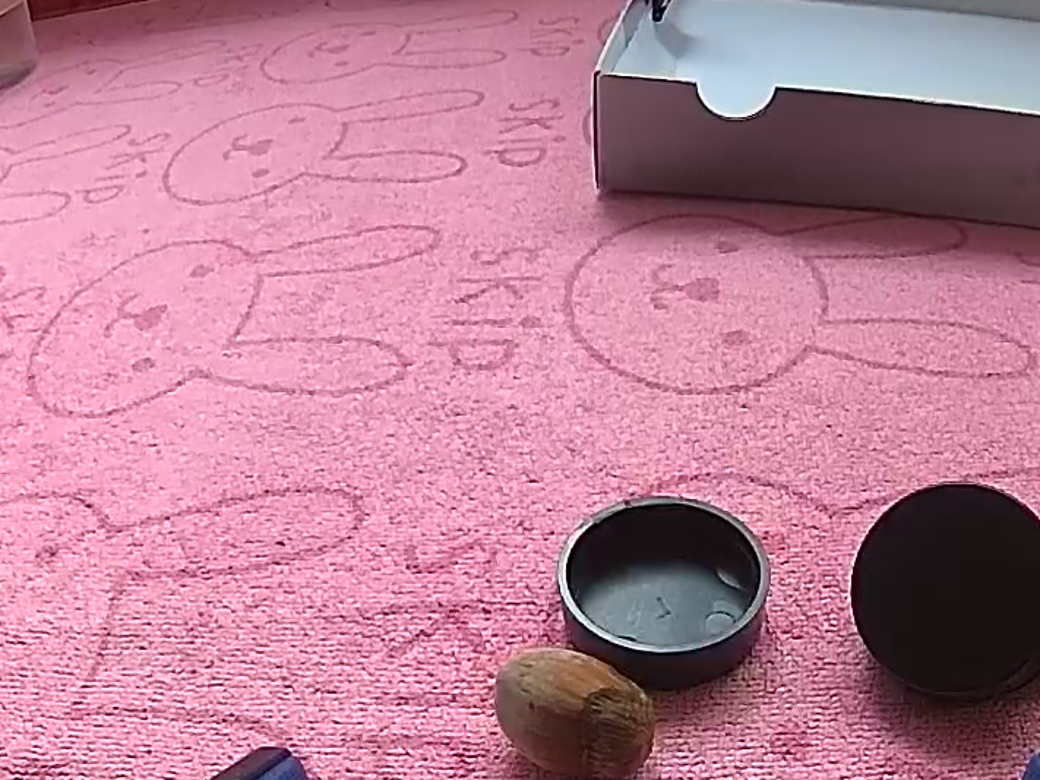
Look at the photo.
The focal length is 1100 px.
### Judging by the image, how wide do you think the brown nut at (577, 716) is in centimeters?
2.3

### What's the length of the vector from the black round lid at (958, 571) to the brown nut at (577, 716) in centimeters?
6.2

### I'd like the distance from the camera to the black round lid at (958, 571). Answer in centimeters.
16.4

